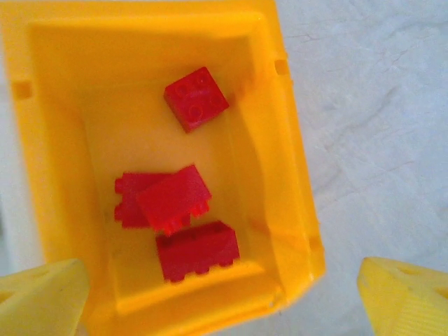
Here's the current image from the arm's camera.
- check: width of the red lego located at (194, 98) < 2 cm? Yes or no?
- No.
